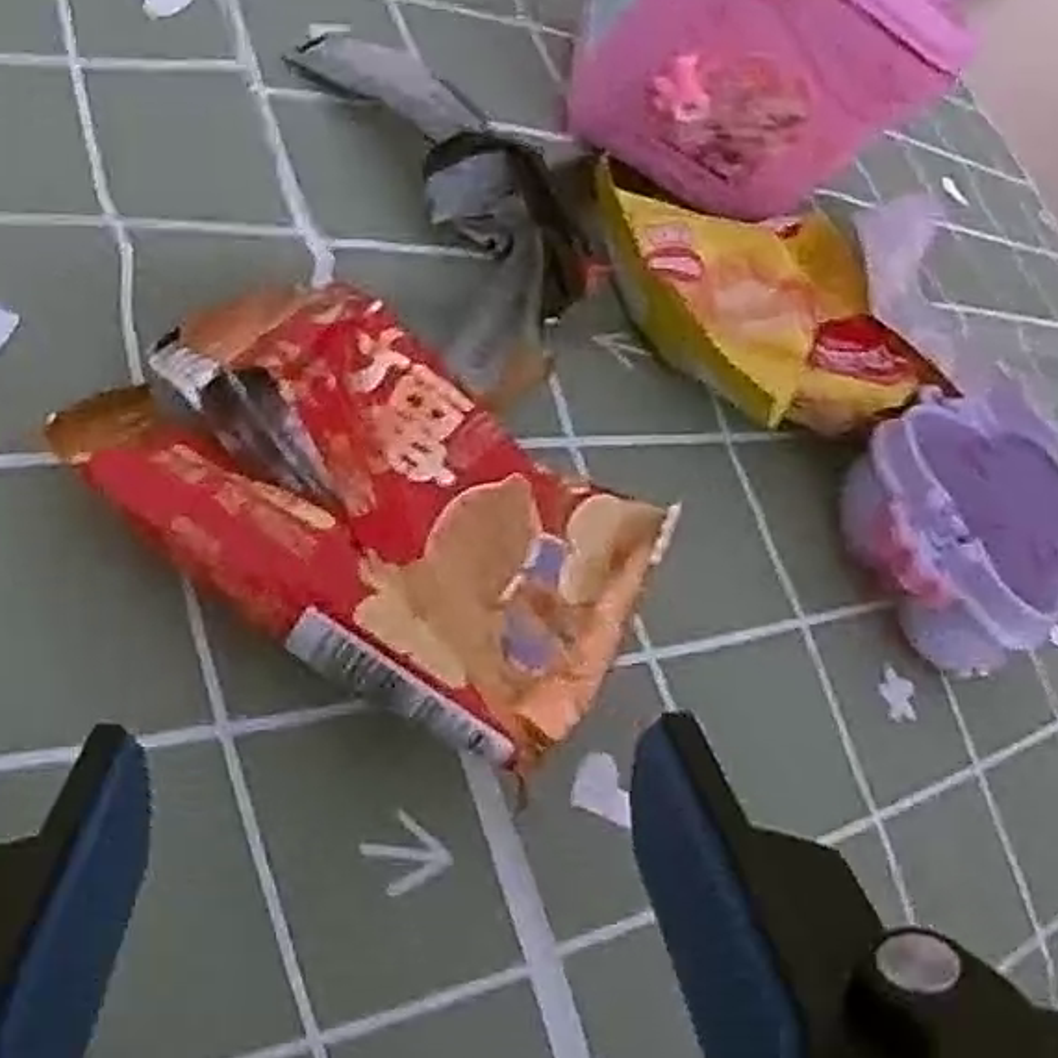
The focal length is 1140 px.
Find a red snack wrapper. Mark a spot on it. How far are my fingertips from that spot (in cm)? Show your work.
Where the fingertips would meet: pixel (385, 769), depth ≈ 13.1 cm
Red snack wrapper: pixel (377, 517), depth ≈ 19.0 cm
Ahead = object depth − fingertip depth = 19.0 − 13.1 = 5.9 cm
Right of the fingertips ≈ -0.2 cm
Down from the fingertips ≈ -2.7 cm
Total distance = √(ahead² + right² + down²) = √(5.9² + (-0.2)² + (-2.7)²) = 6.5 cm
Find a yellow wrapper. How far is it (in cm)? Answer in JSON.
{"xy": [745, 314], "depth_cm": 28.2}
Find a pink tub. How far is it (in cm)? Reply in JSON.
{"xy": [766, 43], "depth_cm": 26.8}
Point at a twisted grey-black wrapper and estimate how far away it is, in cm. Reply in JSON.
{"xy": [488, 202], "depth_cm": 26.4}
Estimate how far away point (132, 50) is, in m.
0.254
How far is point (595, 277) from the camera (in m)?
0.266
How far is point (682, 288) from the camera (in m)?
0.275
